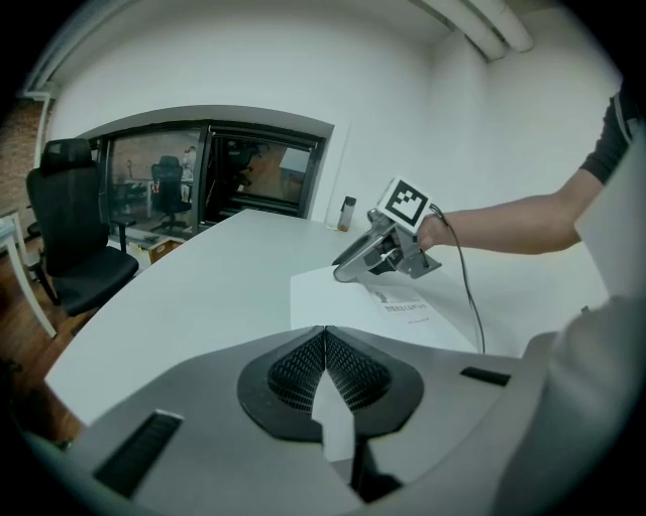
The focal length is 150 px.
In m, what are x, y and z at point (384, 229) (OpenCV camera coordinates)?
(0.093, -0.042, 0.224)

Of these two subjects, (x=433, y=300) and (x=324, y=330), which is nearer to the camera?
(x=324, y=330)

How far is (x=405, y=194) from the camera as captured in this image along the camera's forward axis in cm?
19.3

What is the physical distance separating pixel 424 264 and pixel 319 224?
71.3 cm

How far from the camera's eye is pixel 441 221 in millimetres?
214

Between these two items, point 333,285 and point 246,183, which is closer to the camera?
point 333,285

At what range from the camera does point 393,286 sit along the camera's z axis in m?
0.365

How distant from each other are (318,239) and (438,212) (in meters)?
0.456

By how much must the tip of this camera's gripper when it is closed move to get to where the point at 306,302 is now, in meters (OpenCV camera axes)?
(-0.036, 0.023, 0.131)

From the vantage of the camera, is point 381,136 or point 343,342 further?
point 381,136

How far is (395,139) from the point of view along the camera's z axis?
31.36 inches

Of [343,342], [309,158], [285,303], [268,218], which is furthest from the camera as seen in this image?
[309,158]

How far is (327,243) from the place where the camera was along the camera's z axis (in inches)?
23.26

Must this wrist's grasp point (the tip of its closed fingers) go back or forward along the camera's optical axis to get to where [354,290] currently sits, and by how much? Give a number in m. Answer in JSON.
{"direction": "forward", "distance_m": 0.136}

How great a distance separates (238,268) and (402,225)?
0.319 m

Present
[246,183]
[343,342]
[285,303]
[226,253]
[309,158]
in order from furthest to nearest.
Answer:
[246,183] > [309,158] > [226,253] > [285,303] > [343,342]

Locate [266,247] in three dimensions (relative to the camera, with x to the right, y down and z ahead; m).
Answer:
(-0.166, -0.025, 0.430)

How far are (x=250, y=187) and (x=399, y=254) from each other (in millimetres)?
1717

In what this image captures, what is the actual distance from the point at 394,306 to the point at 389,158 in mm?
972

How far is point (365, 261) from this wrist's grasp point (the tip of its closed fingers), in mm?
150

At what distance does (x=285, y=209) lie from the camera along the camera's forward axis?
1.577 meters

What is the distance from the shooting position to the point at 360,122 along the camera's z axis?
735mm

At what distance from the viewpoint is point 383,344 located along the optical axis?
2.99 inches

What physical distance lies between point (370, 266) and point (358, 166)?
2.782ft

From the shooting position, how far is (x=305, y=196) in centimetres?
109.0

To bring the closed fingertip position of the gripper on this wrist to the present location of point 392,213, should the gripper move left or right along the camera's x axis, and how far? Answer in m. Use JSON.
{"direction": "right", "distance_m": 0.087}

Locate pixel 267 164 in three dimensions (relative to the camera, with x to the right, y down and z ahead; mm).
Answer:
(-589, -970, 1419)
